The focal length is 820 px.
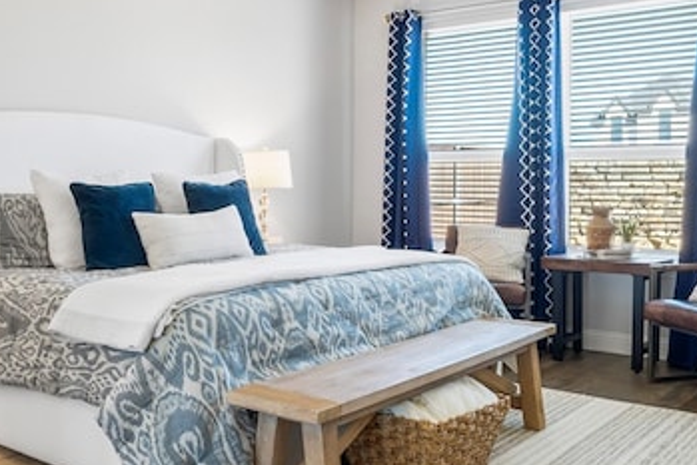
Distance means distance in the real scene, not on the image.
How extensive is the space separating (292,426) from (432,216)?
3742mm

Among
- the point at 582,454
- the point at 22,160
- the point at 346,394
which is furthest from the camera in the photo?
the point at 22,160

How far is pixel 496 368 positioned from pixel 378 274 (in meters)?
0.83

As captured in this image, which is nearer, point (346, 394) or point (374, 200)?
point (346, 394)

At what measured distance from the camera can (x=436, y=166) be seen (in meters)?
6.29

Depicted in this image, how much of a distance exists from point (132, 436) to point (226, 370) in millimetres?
339

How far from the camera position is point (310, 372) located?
2769mm

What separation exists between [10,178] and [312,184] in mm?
2633

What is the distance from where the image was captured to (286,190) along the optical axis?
6113mm

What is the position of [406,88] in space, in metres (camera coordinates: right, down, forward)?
(0.44, -1.10, 6.19)

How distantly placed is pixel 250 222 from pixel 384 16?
2731mm

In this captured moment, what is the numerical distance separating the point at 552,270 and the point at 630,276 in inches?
21.8

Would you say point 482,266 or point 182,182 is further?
point 482,266

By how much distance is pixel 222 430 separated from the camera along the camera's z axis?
2.53m

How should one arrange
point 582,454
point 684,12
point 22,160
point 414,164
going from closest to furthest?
1. point 582,454
2. point 22,160
3. point 684,12
4. point 414,164

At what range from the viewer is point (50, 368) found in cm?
286

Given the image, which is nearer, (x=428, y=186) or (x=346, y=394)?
(x=346, y=394)

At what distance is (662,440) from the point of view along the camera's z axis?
139 inches

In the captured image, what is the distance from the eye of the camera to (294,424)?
8.98 ft

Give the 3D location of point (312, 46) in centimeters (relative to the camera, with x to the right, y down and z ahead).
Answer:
(-28, -143, 624)

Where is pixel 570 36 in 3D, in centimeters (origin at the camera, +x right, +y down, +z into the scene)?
(151, -134, 555)

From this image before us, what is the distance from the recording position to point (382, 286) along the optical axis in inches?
133

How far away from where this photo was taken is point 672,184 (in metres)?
5.22
